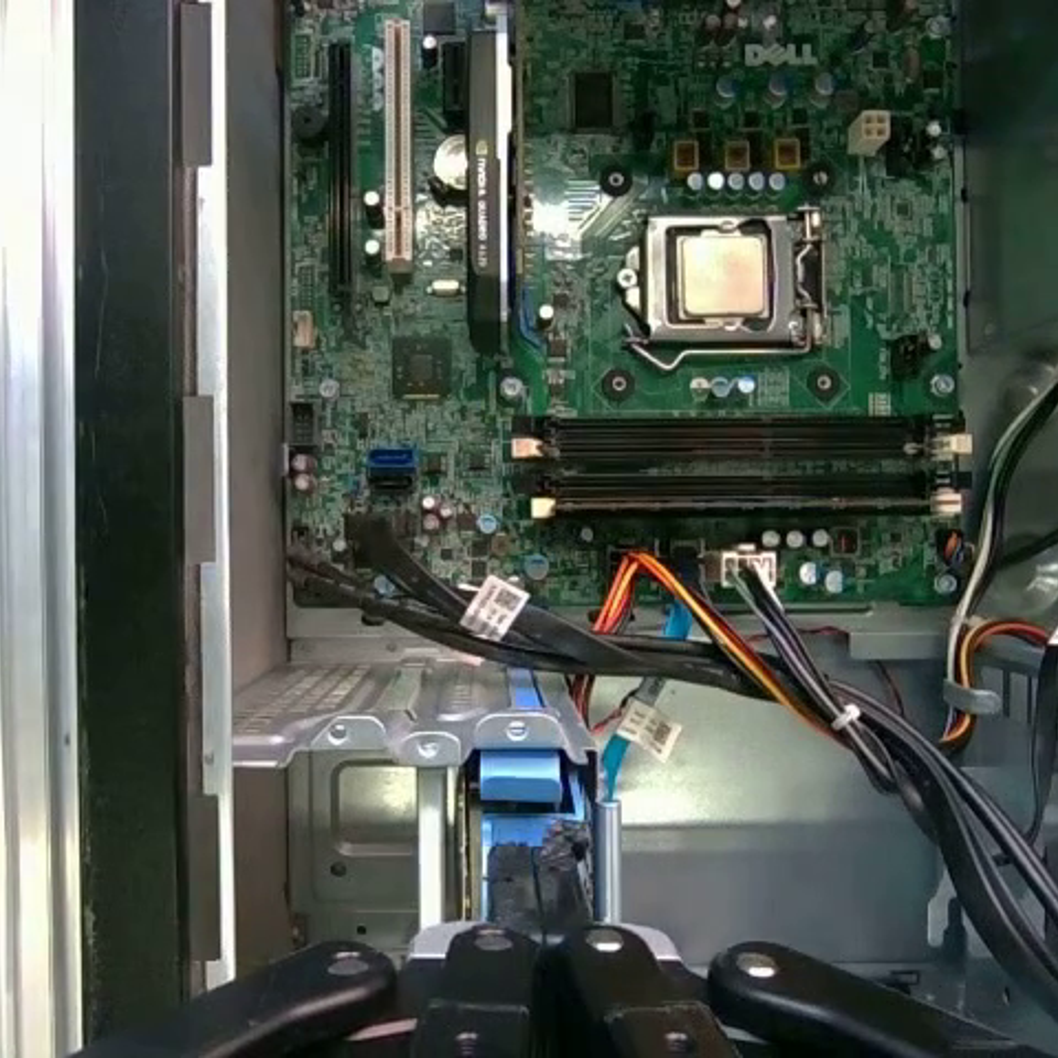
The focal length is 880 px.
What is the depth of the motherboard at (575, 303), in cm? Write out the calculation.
True size ~ 24.6 cm
Opposite edges: (289, 303), (957, 303)
Apparent size = 957 - 289 = 668 px
Distance = focal length * true size / apparent size = 880 * 24.6 / 668 = 32.4 cm
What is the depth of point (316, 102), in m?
0.32
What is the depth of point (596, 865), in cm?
18.9
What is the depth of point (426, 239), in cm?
31.7
